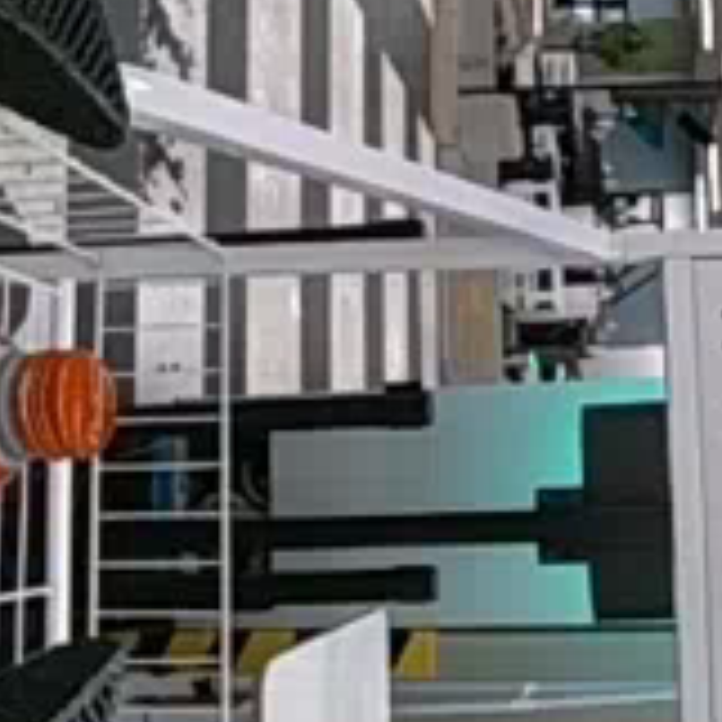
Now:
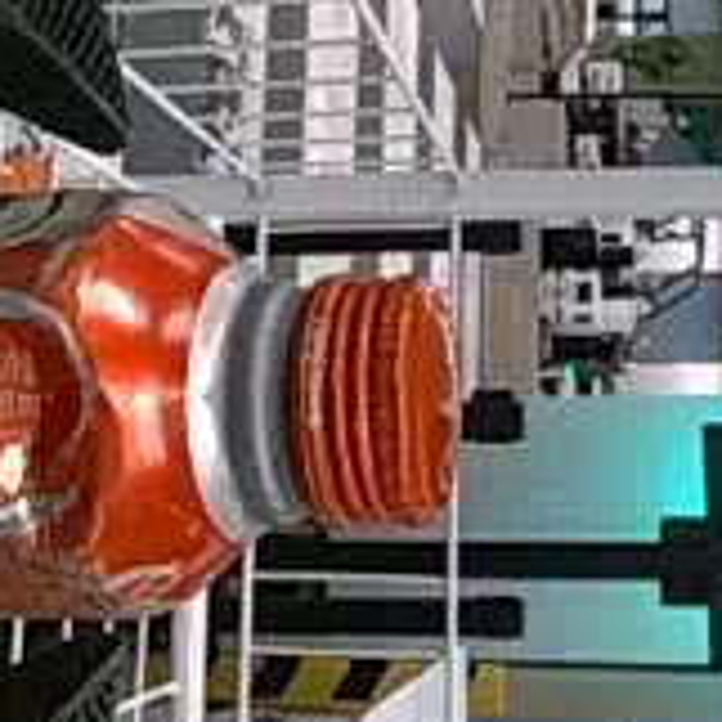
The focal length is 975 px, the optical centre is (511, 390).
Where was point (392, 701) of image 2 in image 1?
[299, 654]
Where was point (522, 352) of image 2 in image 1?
[484, 340]
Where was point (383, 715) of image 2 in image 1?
[288, 666]
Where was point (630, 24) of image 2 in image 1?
[588, 11]
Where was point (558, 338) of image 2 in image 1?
[522, 325]
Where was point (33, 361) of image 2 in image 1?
out of view
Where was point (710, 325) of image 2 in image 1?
hidden
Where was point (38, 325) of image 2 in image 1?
out of view
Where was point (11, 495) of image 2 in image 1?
out of view
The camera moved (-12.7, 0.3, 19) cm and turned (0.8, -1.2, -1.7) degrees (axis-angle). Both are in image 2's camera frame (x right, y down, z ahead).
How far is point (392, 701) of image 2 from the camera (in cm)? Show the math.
Match in image 1: (299, 654)
Lens distortion: small
Corrected for the turn = (299, 654) rotated by (-0.8, 1.2, 1.7) degrees = (312, 661)
Shift in x = 312 - 392 = -80 px
Pixels from centre = 312 - 511 = -199 px
Depth = (focal length × move right - pixels from centre × move ahead) / shift = (975 × (-12.7) - (-199) × 19) / (-80) = (-12382.5 - (-3781)) / (-80) = -8601.5 / (-80) = 107.5 cm
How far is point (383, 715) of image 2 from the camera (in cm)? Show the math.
Match in image 1: (288, 666)
Lens distortion: small
Corrected for the turn = (288, 666) rotated by (-0.8, 1.2, 1.7) degrees = (300, 673)
Shift in x = 300 - 383 = -83 px
Pixels from centre = 300 - 511 = -211 px
Depth = (focal length × move right - pixels from centre × move ahead) / shift = (975 × (-12.7) - (-211) × 19) / (-83) = (-12382.5 - (-4009)) / (-83) = -8373.5 / (-83) = 100.9 cm
